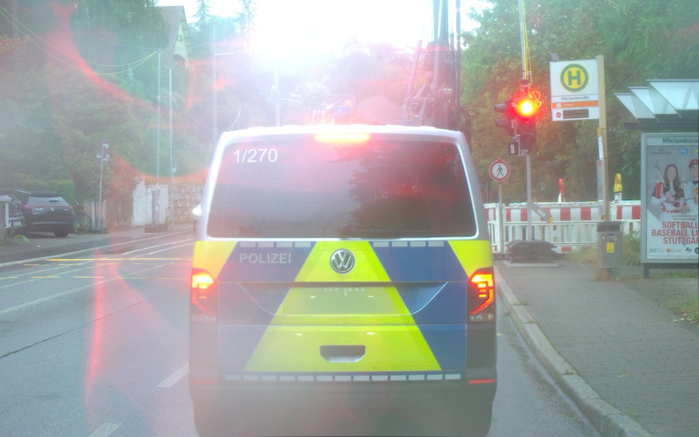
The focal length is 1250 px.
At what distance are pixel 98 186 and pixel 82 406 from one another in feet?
118

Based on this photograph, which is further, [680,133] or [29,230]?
[29,230]

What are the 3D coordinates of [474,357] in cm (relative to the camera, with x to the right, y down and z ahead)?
(72, 80, 703)

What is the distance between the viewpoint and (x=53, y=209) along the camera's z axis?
36.6 meters

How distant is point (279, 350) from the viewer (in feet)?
23.1

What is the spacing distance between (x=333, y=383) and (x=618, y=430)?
6.50ft

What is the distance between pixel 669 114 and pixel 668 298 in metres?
2.35

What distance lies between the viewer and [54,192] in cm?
3694

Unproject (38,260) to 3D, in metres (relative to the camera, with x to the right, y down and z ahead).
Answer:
(-6.47, 0.98, 26.11)

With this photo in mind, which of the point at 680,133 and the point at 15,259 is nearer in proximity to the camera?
the point at 680,133

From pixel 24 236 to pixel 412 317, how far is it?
2697 cm

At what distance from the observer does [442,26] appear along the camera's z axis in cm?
5745

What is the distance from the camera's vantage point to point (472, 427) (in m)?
7.29

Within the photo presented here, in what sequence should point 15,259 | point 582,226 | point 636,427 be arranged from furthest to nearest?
1. point 15,259
2. point 582,226
3. point 636,427

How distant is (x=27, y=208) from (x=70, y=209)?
6.05 feet

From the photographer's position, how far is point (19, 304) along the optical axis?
647 inches

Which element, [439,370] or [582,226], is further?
[582,226]

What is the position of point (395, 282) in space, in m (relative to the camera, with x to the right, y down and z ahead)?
(0.27, 0.38, 7.00)

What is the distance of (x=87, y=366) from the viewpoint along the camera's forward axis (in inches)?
443

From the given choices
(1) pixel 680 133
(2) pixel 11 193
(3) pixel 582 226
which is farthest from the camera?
(2) pixel 11 193

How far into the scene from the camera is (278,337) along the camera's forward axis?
6.98m

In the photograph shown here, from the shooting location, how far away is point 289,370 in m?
6.98

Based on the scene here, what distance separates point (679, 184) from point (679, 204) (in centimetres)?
31
